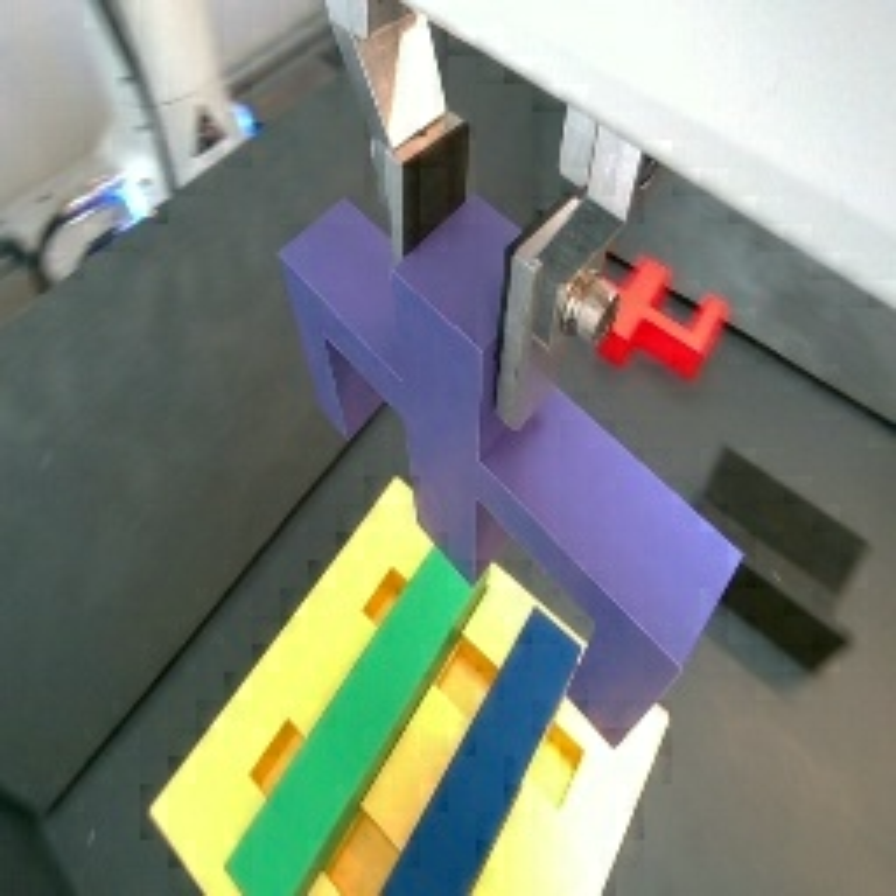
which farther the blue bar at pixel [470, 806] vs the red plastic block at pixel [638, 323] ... red plastic block
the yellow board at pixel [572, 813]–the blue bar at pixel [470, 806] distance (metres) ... 0.067
